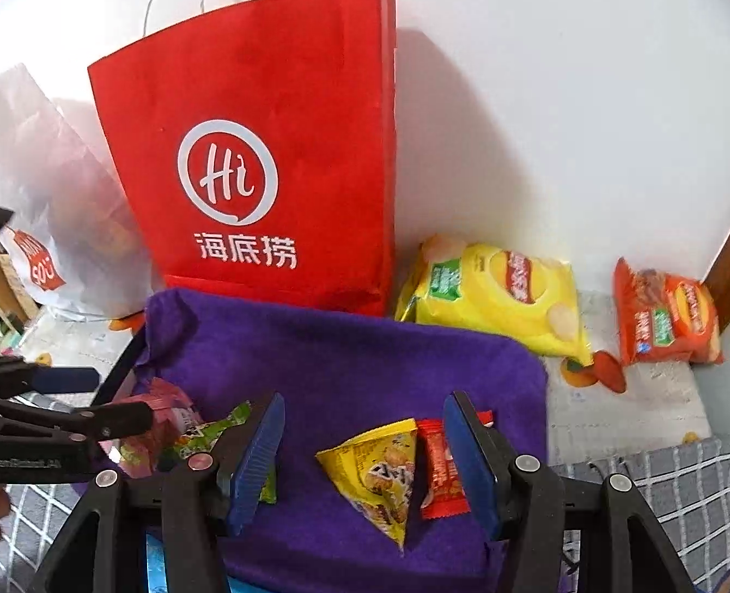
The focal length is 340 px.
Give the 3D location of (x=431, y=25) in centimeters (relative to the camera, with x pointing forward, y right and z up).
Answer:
(20.3, 5.3, 22.1)

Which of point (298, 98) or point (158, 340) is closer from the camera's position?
point (298, 98)

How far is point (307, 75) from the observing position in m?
0.152

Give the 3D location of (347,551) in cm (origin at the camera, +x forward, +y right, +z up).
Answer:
(16.4, -1.1, -15.7)

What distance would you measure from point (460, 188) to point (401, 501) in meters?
0.271

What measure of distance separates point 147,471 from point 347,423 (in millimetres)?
150

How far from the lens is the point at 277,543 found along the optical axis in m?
0.166

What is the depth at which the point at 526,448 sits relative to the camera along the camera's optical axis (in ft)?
0.608

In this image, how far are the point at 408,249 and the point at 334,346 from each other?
14.1 cm

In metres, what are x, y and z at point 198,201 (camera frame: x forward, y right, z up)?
(0.229, -0.128, 0.074)

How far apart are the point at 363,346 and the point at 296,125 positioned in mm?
176

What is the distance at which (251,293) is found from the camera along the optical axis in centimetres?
28.5

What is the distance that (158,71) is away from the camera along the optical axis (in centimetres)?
15.3

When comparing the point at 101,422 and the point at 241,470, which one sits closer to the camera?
the point at 241,470

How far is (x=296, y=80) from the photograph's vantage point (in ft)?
0.510

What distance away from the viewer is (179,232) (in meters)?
0.255

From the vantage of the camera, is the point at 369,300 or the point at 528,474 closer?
the point at 528,474

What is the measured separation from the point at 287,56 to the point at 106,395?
0.287 meters

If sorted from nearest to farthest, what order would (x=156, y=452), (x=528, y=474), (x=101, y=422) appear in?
(x=528, y=474) < (x=101, y=422) < (x=156, y=452)

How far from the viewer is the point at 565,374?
0.867 ft

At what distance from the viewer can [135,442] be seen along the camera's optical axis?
0.169m

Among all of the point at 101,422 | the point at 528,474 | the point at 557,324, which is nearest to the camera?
the point at 528,474

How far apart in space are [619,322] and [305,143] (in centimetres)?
35.3
